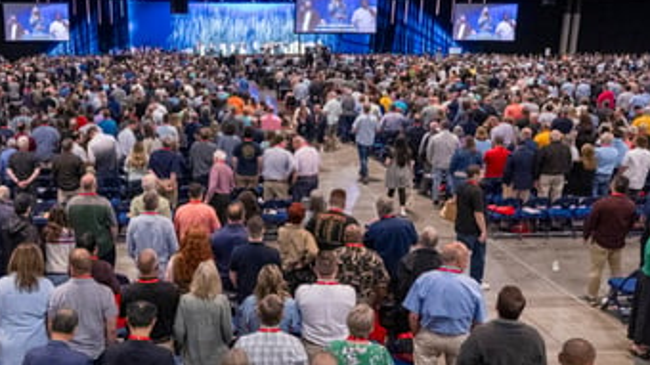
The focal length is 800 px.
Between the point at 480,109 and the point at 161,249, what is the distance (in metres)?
10.9

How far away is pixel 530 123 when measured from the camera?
48.9 feet

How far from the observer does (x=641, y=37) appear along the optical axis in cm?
5214

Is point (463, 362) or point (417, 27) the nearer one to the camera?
point (463, 362)

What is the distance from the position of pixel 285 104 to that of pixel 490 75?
34.1 feet

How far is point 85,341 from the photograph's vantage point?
561 centimetres

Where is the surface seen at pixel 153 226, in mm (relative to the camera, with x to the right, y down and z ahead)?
(-1694, 431, 7687)

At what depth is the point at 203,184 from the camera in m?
12.4

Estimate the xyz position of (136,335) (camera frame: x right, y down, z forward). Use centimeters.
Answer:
(-116, 94, 472)

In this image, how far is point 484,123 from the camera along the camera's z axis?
16.0 m

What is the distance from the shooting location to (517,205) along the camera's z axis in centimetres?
1317

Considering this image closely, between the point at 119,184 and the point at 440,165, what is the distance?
557 cm

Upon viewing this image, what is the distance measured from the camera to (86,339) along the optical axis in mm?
5610

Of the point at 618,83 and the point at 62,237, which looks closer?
the point at 62,237

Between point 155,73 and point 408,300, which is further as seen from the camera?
point 155,73

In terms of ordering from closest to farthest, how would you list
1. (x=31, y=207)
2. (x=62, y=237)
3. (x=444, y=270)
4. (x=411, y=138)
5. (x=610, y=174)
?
(x=444, y=270)
(x=62, y=237)
(x=31, y=207)
(x=610, y=174)
(x=411, y=138)

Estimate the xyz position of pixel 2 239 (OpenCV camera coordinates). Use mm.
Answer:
(-3423, 594, 8068)

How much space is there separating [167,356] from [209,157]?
7940 millimetres

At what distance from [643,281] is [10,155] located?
320 inches

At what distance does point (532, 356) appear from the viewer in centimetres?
533

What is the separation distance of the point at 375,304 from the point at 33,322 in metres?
2.82

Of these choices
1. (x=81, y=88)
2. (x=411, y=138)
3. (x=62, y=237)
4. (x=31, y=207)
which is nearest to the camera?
(x=62, y=237)

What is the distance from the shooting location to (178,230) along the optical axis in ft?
26.8
